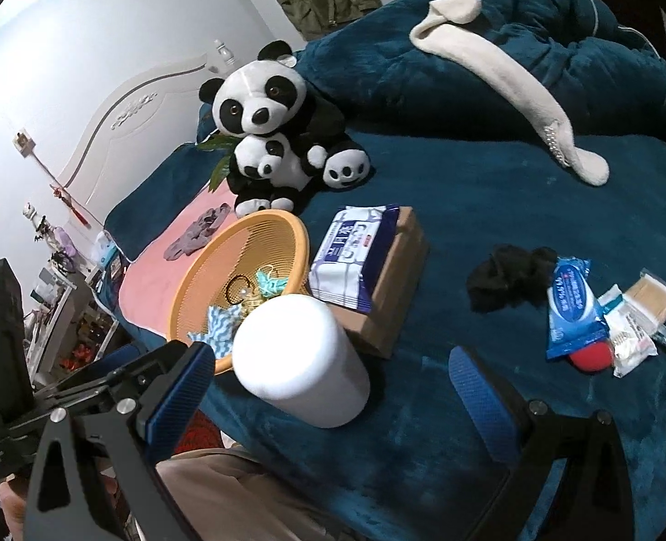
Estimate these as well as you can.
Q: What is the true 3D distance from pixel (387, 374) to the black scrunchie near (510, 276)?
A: Approx. 6.8 in.
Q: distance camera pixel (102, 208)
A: Approx. 36.0 in.
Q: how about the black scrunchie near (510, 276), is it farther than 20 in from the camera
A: Nope.
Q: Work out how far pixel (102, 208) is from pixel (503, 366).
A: Approx. 56.0 in.
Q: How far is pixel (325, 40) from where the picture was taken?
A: Approx. 23.9 in.
